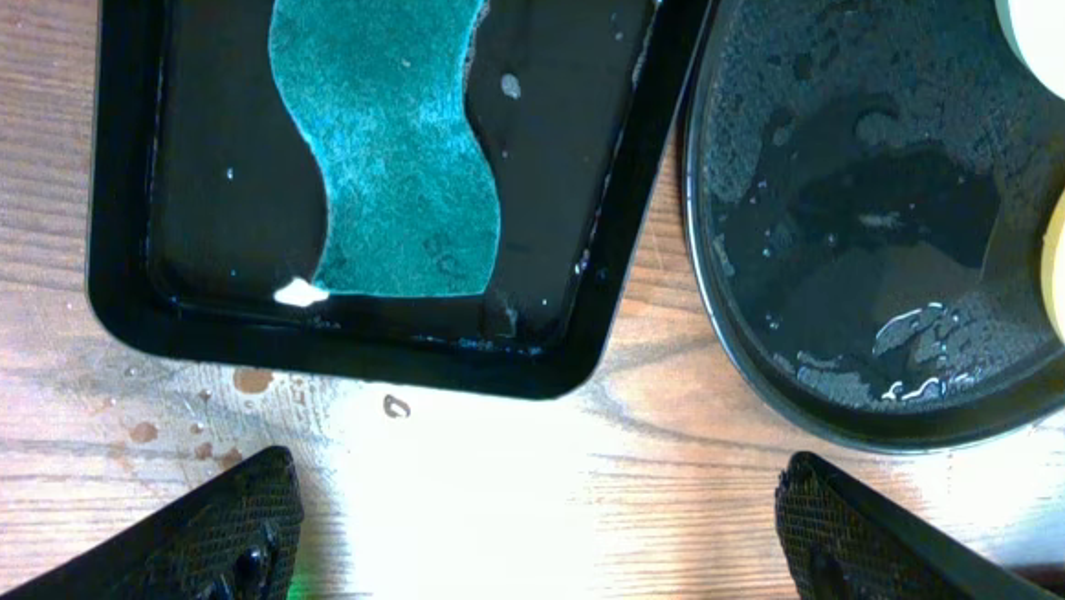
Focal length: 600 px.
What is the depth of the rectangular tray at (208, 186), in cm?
21.2
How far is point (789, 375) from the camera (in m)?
0.319
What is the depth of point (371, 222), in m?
0.244
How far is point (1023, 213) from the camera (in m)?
0.325
